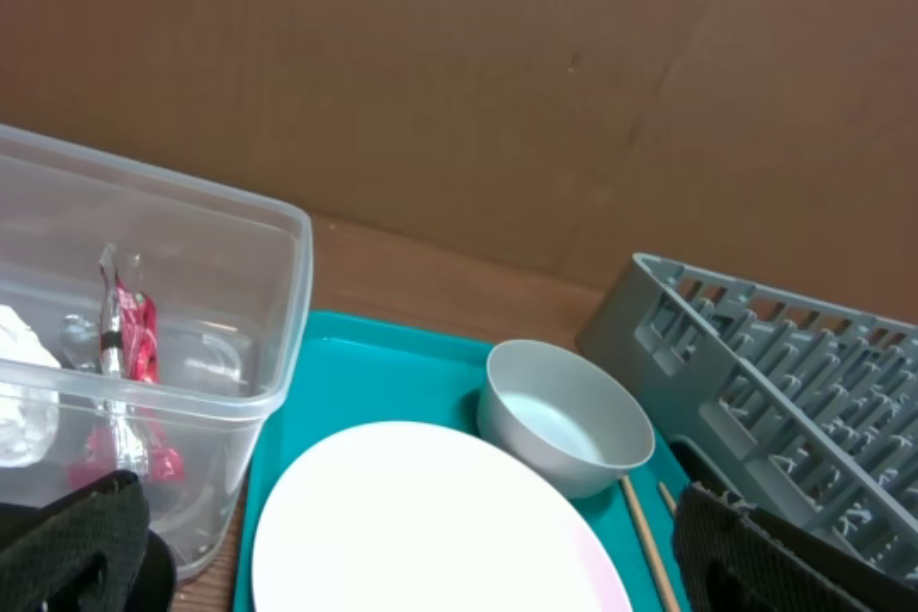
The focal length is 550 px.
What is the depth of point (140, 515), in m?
0.09
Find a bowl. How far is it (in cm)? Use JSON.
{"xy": [560, 415], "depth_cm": 41.2}
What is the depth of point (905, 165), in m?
0.65
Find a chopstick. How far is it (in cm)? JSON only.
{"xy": [662, 583], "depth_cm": 31.4}
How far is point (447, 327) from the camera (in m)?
0.49
